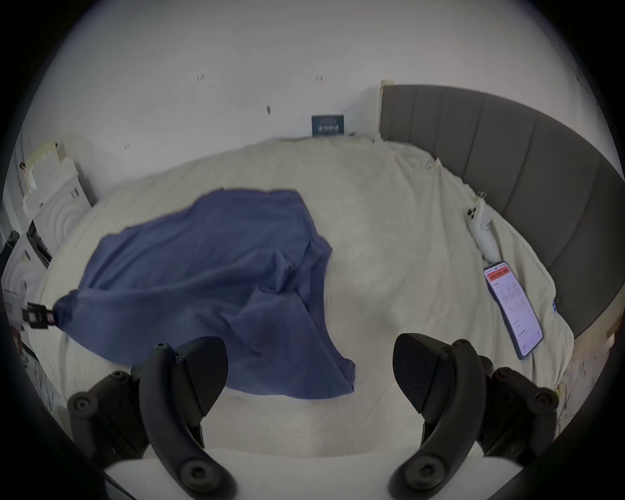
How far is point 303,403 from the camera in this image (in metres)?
0.14

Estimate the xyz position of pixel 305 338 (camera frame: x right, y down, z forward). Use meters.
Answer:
(-0.007, 0.091, 0.179)

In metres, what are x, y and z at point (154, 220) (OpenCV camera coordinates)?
(-0.402, -0.076, 0.355)

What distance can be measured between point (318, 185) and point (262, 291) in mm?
273

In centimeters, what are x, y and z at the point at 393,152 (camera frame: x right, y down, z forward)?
(26.7, -32.7, 52.5)

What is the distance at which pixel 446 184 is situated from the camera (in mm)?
364

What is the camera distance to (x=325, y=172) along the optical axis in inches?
17.41

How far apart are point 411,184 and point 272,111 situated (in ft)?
2.71

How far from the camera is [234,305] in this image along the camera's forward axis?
209 millimetres

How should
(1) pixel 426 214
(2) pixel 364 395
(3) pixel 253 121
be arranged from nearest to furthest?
(2) pixel 364 395 < (1) pixel 426 214 < (3) pixel 253 121

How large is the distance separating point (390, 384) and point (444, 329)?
0.305 ft

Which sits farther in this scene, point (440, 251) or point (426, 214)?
point (426, 214)

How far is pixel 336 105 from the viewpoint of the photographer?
2.580 ft

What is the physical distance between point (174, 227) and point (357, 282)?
375 mm

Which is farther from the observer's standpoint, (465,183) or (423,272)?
(465,183)

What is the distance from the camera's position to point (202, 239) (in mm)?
292

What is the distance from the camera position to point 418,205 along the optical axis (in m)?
0.32

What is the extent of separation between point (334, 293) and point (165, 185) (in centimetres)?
76.1

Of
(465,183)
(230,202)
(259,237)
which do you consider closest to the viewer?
(259,237)

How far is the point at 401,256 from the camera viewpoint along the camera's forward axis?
9.83 inches

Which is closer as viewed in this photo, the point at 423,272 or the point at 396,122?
the point at 423,272

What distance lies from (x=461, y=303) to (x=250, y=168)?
0.60 metres

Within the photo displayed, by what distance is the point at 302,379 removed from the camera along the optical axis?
0.15 metres
